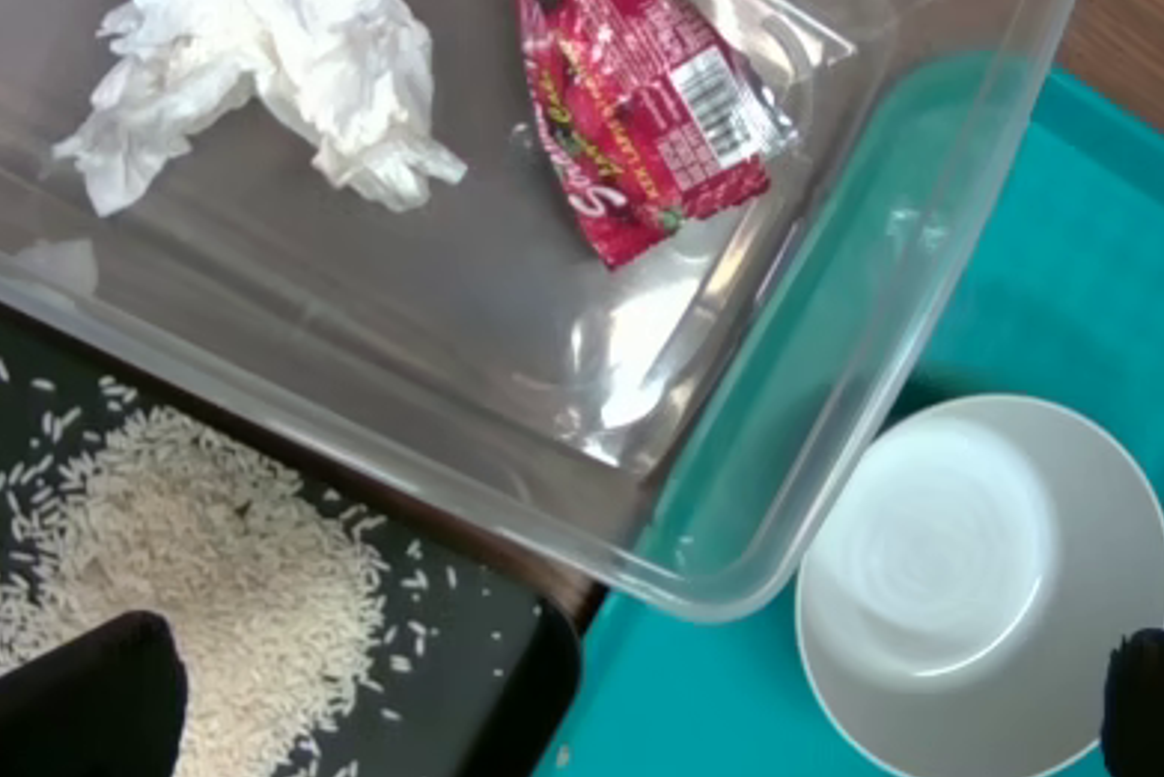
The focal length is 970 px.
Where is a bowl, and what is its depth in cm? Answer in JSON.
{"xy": [986, 573], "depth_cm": 33.2}
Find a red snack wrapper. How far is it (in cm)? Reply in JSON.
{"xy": [656, 114], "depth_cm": 28.4}
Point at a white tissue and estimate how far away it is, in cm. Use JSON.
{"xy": [245, 25], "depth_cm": 23.9}
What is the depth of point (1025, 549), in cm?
33.3
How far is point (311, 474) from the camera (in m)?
0.305
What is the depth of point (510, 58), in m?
0.303
